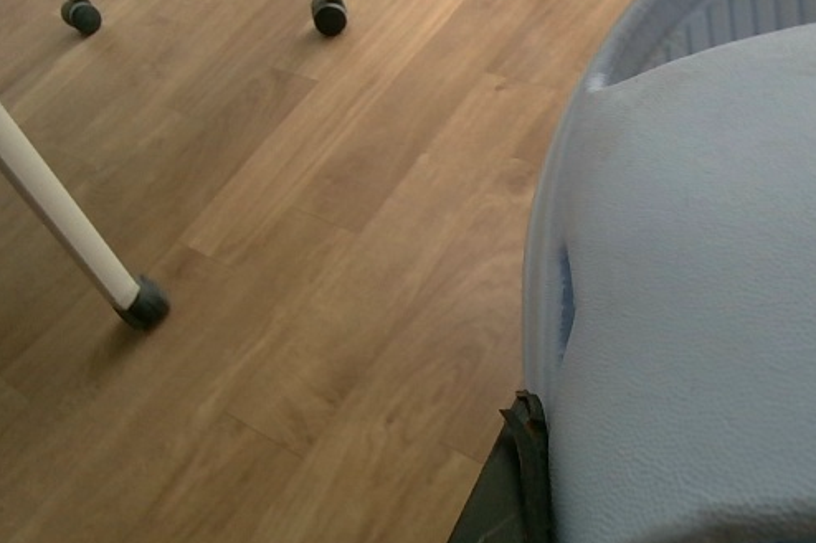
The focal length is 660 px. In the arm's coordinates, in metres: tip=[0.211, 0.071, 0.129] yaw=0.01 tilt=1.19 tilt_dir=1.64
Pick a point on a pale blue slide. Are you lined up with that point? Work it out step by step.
Pale blue slide: pixel (790, 279)
Going straight down, the gripper lands at: (548, 410)
Gap right in the image: about 0.026 m
Gap up in the image: about -0.005 m, after correcting for the viewing angle (in raw pixels, the point is above the landing spot)
Image right, in the arm's axes = (cos(yaw), sin(yaw)) = (cos(0.01), sin(0.01)) = (1.000, 0.010)
Image up, in the arm's axes = (-sin(yaw), cos(yaw)) = (-0.010, 1.000)
Move = gap right * image right + gap up * image up = 0.026 * (1.000, 0.010) + (-0.005) * (-0.010, 1.000) = (0.026, -0.005) m
Target = tip + move = (0.211, 0.071) + (0.026, -0.005) = (0.237, 0.066) m
Length of the move = sqrt(0.026^2 + (-0.005)^2) = 0.026 m
Lined up (within 0.02 m)? 0.026 >= 0.02, so no
